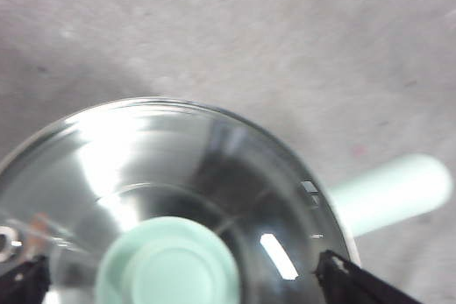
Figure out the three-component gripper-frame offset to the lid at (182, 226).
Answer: Left by 2 millimetres / up by 9 millimetres / forward by 9 millimetres
